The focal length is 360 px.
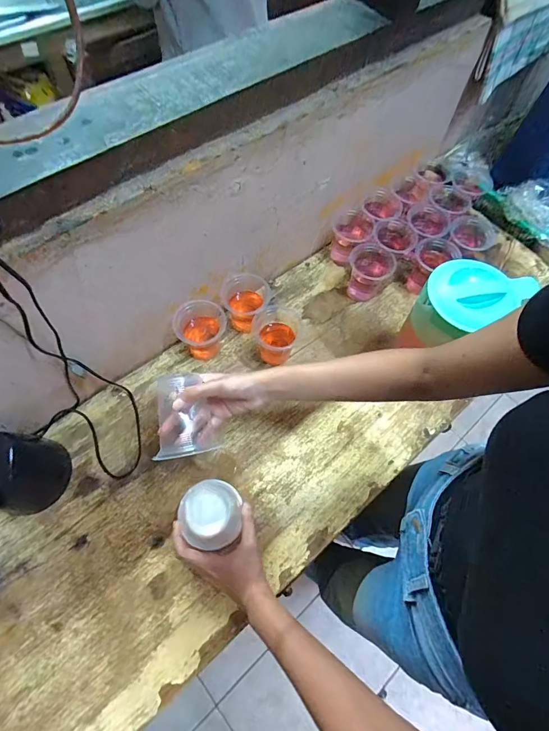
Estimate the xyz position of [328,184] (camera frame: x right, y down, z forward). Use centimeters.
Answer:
(9.6, -32.1, 64.5)

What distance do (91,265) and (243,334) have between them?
32.1 centimetres

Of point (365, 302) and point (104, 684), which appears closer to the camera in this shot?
point (104, 684)

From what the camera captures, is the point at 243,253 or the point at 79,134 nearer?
the point at 79,134

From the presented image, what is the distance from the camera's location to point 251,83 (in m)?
0.433

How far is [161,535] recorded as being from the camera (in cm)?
56.1

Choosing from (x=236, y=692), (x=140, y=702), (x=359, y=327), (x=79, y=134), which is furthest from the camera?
(x=236, y=692)

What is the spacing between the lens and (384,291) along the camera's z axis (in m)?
0.772

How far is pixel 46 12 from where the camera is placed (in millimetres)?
1080

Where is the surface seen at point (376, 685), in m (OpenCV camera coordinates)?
(0.297, 0.934, 1.062)

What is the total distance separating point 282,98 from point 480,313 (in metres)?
0.377

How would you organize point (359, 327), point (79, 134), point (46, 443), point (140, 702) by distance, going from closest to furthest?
point (79, 134)
point (140, 702)
point (46, 443)
point (359, 327)

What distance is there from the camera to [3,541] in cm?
55.2

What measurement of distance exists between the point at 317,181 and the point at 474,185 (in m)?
0.462

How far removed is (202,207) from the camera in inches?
19.74

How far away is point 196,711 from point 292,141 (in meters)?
1.416

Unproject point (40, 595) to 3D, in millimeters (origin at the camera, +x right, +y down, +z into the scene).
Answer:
(-336, 330, 522)

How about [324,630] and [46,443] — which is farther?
[324,630]

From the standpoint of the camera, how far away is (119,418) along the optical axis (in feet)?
2.081

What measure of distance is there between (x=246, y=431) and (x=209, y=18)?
1095mm

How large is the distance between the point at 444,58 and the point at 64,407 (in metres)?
0.840

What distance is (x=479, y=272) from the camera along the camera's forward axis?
0.491 metres

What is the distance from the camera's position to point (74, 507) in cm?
57.4
